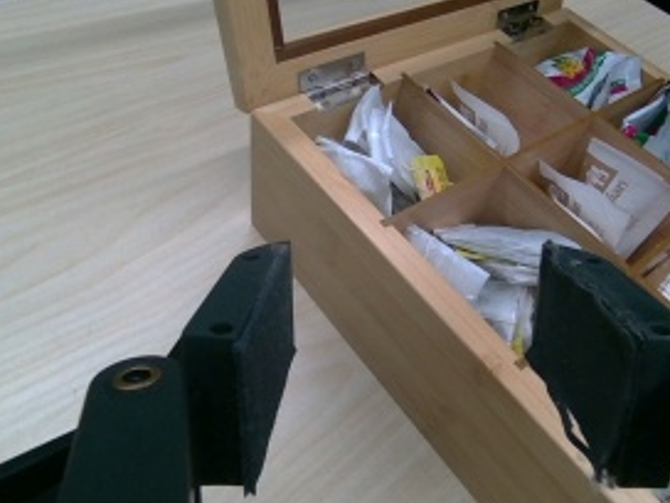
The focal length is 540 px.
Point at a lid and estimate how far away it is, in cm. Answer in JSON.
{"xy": [309, 16], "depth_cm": 23.8}
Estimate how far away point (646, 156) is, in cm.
25.4
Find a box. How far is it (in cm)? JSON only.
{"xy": [474, 38], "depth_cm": 29.7}
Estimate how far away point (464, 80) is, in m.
0.29
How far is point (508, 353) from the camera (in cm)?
17.6
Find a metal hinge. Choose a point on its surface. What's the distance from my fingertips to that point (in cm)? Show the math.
Where the fingertips would meet: pixel (417, 294), depth ≈ 11.4 cm
Metal hinge: pixel (333, 82), depth ≈ 25.0 cm
Ahead = object depth - fingertip depth = 25.0 - 11.4 = 13.6 cm
Right of the fingertips ≈ -2.7 cm
Down from the fingertips ≈ -9.0 cm
Total distance = √(ahead² + right² + down²) = √(13.6² + (-2.7)² + (-9.0)²) = 16.5 cm
